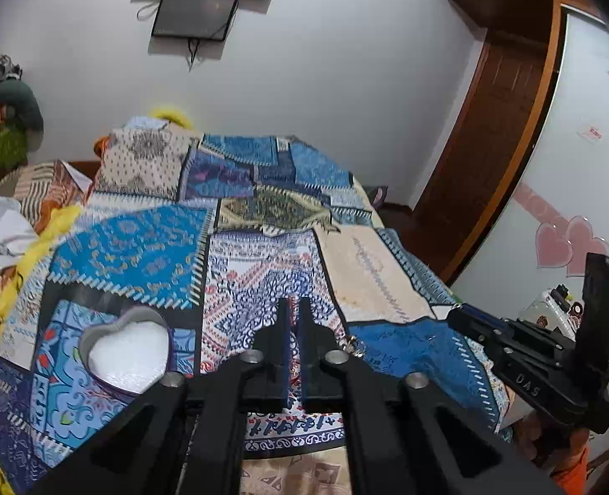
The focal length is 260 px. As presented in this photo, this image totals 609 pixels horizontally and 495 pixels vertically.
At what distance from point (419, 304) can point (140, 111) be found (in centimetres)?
152.8

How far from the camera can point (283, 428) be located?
15.8 cm

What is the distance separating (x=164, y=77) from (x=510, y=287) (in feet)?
6.606

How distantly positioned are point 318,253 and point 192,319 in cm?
19.3

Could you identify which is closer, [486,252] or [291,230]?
[291,230]

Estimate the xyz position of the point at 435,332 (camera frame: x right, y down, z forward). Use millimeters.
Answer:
(173, 112, 295)

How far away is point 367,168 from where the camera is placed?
1.878 meters

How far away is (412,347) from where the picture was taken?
0.262 metres

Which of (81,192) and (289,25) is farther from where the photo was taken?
(289,25)

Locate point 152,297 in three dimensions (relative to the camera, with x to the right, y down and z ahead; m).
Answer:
(-0.181, 0.060, 0.266)

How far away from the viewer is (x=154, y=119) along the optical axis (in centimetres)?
63.3

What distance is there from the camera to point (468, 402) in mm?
215

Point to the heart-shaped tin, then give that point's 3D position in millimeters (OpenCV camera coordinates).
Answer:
(125, 354), at (-164, 101, 181)

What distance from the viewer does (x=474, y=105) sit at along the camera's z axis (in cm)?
151.2

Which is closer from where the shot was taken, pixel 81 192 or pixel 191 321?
pixel 191 321

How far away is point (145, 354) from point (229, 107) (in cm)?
141.7

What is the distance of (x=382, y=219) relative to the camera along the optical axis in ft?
6.914

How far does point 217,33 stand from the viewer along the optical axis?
88.9 cm
